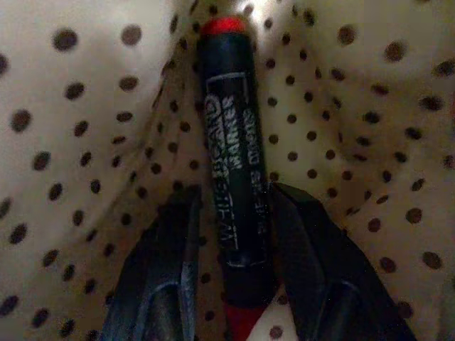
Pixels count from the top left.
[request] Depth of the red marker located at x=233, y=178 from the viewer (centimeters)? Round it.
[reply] 10 centimeters
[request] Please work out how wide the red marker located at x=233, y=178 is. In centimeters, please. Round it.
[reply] 2 centimeters
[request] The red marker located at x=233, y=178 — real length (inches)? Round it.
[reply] 4 inches
